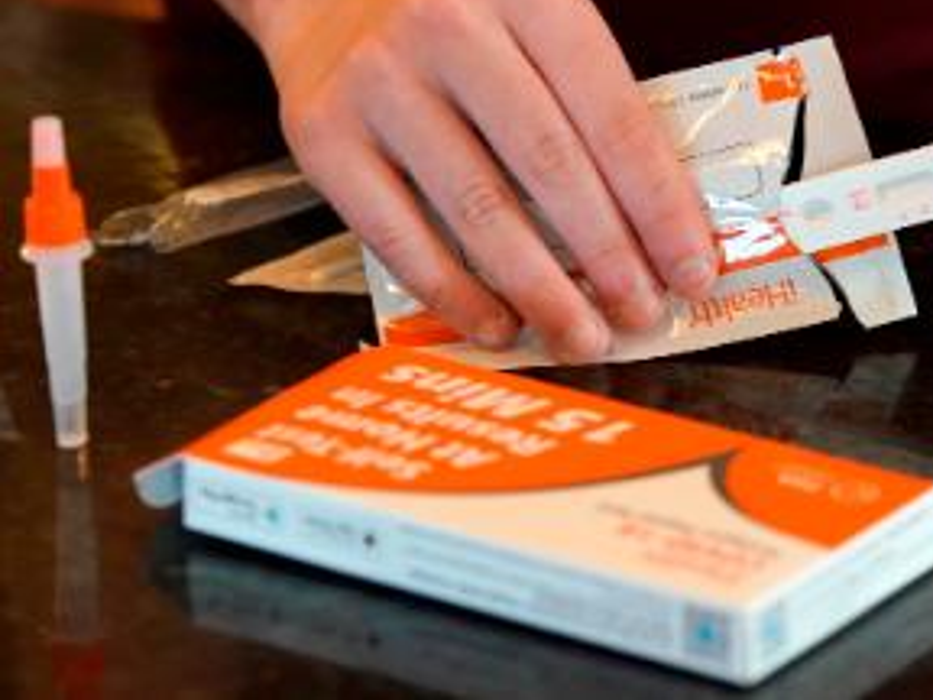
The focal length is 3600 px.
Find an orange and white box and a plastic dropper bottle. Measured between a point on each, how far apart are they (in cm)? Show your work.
Orange and white box: at (558, 510), depth ≈ 68.0 cm
Plastic dropper bottle: at (59, 277), depth ≈ 76.1 cm
Difference across the image ≈ 11.8 cm
Depth difference = 76.1 - 68.0 = 8.1 cm
Total distance = √(difference across the image² + depth difference²) = √(11.8² + 8.1²) = 14.3 cm
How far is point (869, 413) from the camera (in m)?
0.770
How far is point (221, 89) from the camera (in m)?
1.002
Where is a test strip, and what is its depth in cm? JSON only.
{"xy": [928, 183], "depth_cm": 80.8}
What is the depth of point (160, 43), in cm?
104.4
